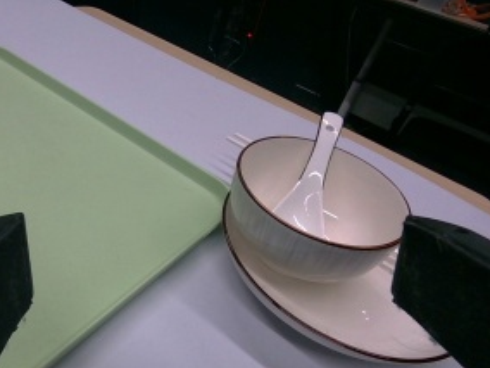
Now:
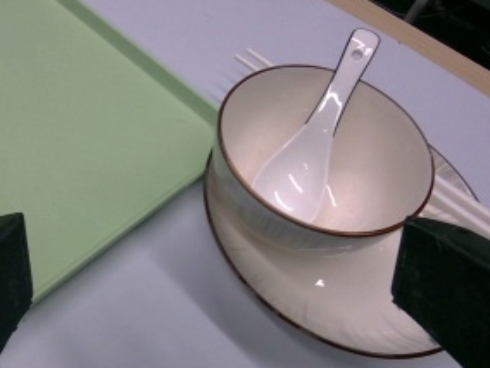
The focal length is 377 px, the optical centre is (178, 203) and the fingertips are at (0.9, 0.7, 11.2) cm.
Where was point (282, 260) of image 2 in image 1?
[297, 293]
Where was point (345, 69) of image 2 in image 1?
[323, 139]
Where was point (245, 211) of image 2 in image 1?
[271, 240]
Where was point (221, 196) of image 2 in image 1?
[242, 239]
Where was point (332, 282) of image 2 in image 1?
[341, 310]
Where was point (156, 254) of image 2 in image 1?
[184, 298]
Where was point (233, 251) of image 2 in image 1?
[259, 283]
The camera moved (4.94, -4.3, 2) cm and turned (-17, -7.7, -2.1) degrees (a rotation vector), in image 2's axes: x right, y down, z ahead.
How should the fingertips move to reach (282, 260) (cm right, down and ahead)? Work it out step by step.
Match in image 1: (297, 293)
Lens distortion: small
With the camera's turn undone = (297, 293) rotated by (17, 7.7, 2.1) degrees = (350, 186)
Shift in y = 186 - 260 = -74 px
Pixels from centre = 186 - 203 = -17 px
Depth = (focal length * move down - pixels from centre * move ahead) / shift = (377 * (-4.3) - (-17) * 2) / (-74) = (-1621.1 - (-34)) / (-74) = -1587.1 / (-74) = 21.4 cm
Right of the camera = (x - centre x) * depth / focal length = (282 - 178) * 21.4 / 377 = 5.9 cm
Down from the camera = (y - centre y) * depth / focal length = (260 - 203) * 21.4 / 377 = 3.2 cm
Offset = (right, down, depth) - fingertips = (5.9, 3.2, 21.4) - (0.9, 0.7, 11.2) = (5.0, 2.5, 10.2) cm
Between the fingers? no
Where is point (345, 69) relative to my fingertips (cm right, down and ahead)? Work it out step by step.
Match in image 1: (323, 139)
Lens distortion: small
With the camera's turn undone = (323, 139) rotated by (17, 7.7, 2.1) degrees = (409, 12)
Shift in x = 409 - 345 = 64 px
Pixels from centre = 409 - 178 = 231 px
Depth = (focal length * move right - pixels from centre * move ahead) / shift = (377 * 4.94 - 231 * 2) / 64 = (1862.38 - 462) / 64 = 1400.38 / 64 = 21.9 cm
Right of the camera = (x - centre x) * depth / focal length = (345 - 178) * 21.9 / 377 = 9.7 cm
Down from the camera = (y - centre y) * depth / focal length = (69 - 203) * 21.9 / 377 = -7.8 cm
Offset = (right, down, depth) - fingertips = (9.7, -7.8, 21.9) - (0.9, 0.7, 11.2) = (8.8, -8.5, 10.7) cm
Between the fingers? no
